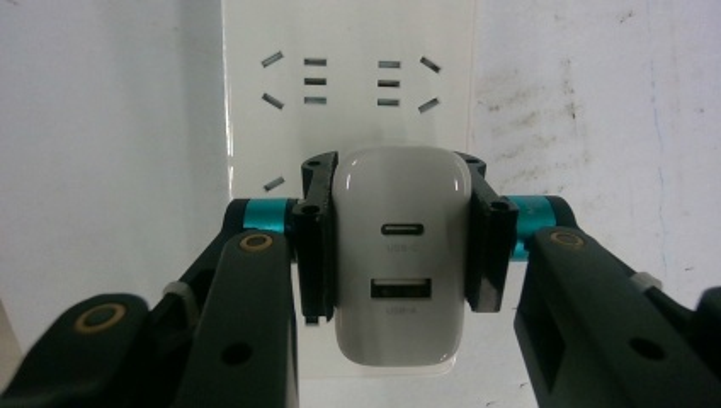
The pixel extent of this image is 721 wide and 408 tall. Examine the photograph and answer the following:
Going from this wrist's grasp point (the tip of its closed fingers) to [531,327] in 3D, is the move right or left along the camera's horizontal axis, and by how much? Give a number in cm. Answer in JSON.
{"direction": "right", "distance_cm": 2.5}

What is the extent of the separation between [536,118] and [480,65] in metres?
0.034

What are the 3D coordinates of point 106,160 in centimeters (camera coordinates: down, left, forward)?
(-1.8, 10.5, 15.2)

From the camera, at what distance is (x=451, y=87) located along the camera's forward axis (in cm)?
12.9

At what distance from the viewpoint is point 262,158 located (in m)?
0.128

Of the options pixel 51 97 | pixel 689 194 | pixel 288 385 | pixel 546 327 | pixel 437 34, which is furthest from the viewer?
pixel 689 194

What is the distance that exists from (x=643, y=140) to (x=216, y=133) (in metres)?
0.190

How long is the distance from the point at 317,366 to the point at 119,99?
132mm

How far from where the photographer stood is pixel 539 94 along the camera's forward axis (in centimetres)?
16.1

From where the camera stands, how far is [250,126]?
0.414 ft

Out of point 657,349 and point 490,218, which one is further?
point 490,218

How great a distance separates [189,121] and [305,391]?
133 millimetres

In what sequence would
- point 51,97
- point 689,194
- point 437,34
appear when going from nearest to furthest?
point 437,34, point 51,97, point 689,194

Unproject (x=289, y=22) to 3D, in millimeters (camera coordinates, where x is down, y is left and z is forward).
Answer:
(-60, 23, 122)

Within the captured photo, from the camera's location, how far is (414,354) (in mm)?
95

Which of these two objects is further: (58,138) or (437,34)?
(58,138)

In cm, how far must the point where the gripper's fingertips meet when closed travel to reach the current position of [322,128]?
4.2

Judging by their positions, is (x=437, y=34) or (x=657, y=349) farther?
(x=437, y=34)

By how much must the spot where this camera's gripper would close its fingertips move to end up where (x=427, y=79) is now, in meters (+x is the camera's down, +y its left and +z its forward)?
(-0.050, -0.015, 0.015)

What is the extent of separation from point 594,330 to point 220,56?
15.3cm

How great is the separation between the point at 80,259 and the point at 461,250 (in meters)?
0.161

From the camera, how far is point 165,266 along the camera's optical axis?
0.161 meters

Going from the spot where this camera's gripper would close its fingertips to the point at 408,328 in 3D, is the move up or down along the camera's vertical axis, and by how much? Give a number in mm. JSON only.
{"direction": "down", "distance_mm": 25}

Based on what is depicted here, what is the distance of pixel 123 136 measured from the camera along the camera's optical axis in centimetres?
15.1

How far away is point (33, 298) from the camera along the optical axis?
15.9 cm

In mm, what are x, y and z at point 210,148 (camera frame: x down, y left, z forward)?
(-23, 63, 155)

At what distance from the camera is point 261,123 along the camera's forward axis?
0.126 m
